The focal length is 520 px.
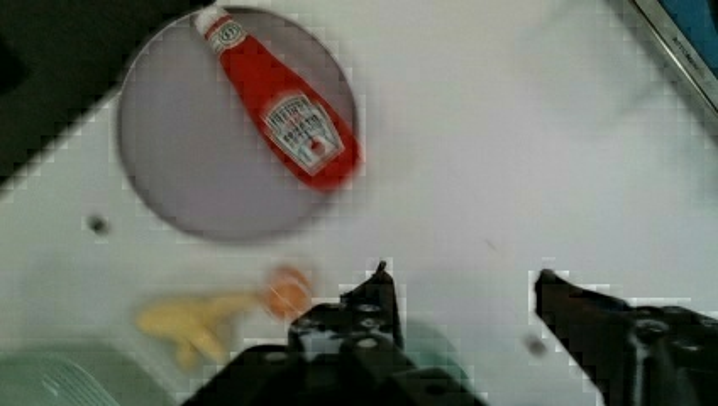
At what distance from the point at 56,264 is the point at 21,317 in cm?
6.7

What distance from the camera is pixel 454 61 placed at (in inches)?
21.44

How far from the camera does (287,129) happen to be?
1.630 feet

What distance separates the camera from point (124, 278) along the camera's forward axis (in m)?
0.547

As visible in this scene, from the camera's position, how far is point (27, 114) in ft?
4.192

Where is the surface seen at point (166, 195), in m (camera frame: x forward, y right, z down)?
(0.544, -0.207, -0.002)

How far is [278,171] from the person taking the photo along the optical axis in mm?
547

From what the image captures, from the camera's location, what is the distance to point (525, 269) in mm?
544

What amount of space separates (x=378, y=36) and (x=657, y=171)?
1.049ft

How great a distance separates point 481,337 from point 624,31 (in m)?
0.349

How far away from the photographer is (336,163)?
0.507 metres

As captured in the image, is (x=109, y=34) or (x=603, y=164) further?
(x=109, y=34)

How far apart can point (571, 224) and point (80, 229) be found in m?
0.507

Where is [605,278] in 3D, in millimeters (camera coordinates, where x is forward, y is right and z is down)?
(543, 247, 83)

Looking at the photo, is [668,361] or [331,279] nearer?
[668,361]

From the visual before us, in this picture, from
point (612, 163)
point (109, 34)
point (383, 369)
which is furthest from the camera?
point (109, 34)

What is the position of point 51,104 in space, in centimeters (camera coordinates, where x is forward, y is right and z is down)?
(127.8, -76.6, -22.8)

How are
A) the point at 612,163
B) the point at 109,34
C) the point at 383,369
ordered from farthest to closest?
the point at 109,34 > the point at 612,163 > the point at 383,369

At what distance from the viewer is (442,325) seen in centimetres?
54.8

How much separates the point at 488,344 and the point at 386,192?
0.190 m

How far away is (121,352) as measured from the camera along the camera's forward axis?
1.798 feet

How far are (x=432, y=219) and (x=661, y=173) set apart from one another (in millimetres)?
239
